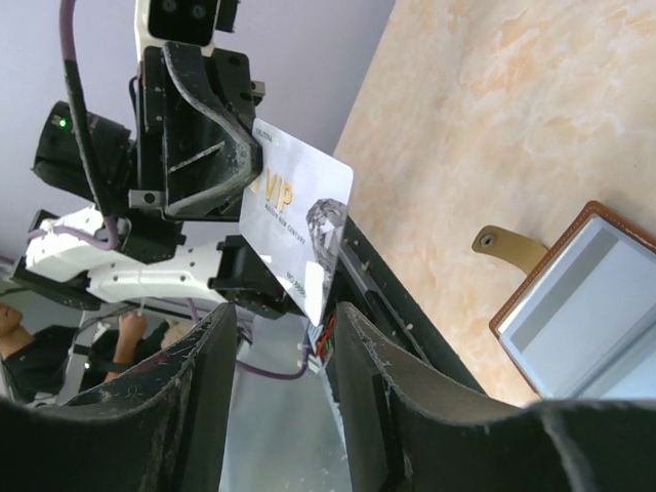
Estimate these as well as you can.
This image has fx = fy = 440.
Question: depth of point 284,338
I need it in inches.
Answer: 27.3 in

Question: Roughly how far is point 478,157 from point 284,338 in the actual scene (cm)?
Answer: 42.7 cm

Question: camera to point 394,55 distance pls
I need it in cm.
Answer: 61.5 cm

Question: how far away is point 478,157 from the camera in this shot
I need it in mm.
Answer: 386 mm

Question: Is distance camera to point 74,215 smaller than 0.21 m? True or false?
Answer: false

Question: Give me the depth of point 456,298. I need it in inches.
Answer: 14.2 in

